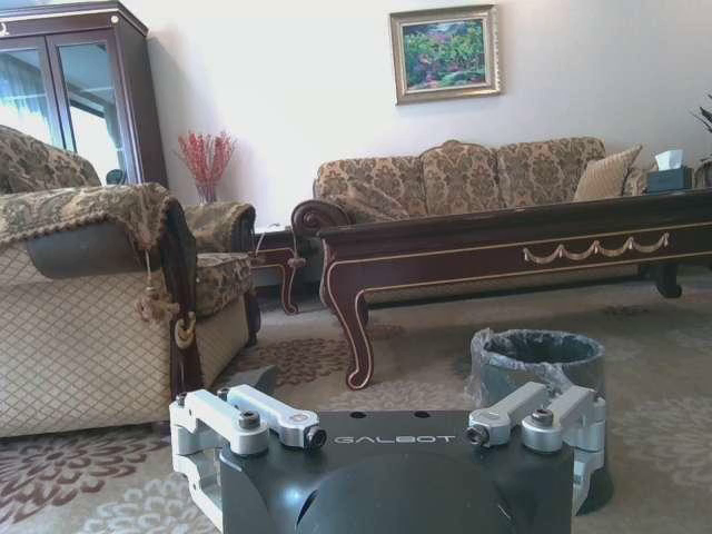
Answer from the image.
[request] camera to the spot at pixel (x=352, y=185) distance pls
Answer in feet. Round it. Number only.
[reply] 9
[request] Distance, the spot at pixel (x=648, y=312) to the framed landscape painting located at (x=444, y=53)? Answer in feet. Round it. Number only.
[reply] 8
[request] how far away is the spot at pixel (x=51, y=344) from the spot at pixel (x=648, y=361)
Answer in feet. Round it. Number only.
[reply] 6
[request] What depth does the camera see the framed landscape painting located at (x=444, y=53) at? Answer in feet. Round it. Number only.
[reply] 11
[request] For my depth test, please say which of the spot at pixel (x=142, y=195) and the spot at pixel (x=648, y=361) is the farther object.
[reply] spot at pixel (x=648, y=361)
[request] Is the spot at pixel (x=339, y=95) less than 30 feet out from the lens?
[reply] Yep.
[request] which is nearer, the spot at pixel (x=51, y=344) or the spot at pixel (x=630, y=500)
[reply] spot at pixel (x=630, y=500)
